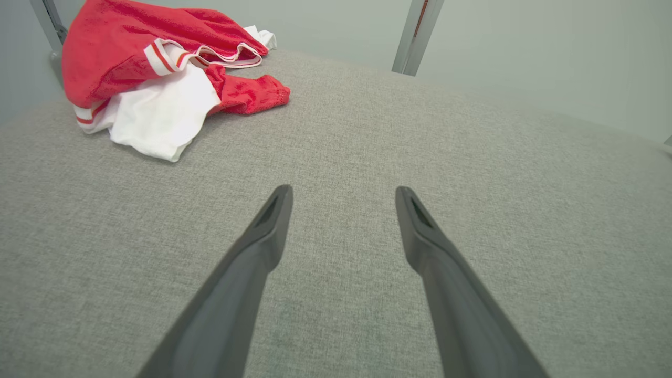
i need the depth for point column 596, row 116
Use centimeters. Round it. 78 cm.
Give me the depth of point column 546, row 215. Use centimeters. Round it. About 22 cm.
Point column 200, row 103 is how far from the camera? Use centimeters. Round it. I'd estimate 22 cm.
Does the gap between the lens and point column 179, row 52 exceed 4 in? yes
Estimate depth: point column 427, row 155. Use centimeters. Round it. That's 25 cm.
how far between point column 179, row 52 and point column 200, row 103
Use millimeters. Close to 71 mm.
